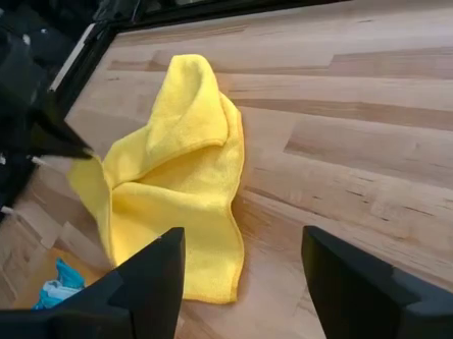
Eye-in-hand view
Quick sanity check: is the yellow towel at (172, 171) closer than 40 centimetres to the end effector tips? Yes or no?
Yes
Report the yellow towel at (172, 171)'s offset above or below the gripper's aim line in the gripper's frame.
Down 6.6 centimetres
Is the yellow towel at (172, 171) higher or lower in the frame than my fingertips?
Higher
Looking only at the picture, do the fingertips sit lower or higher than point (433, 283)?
Higher
